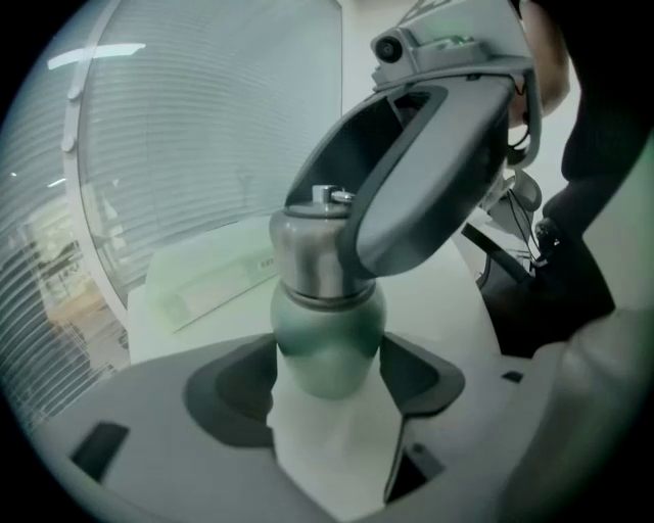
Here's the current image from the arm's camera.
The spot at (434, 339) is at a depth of 140 mm.
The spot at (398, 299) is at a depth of 199 mm.
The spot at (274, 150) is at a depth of 445 mm.
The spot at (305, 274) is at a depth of 56 mm.
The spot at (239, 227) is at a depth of 338 mm.
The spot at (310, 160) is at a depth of 84 mm.
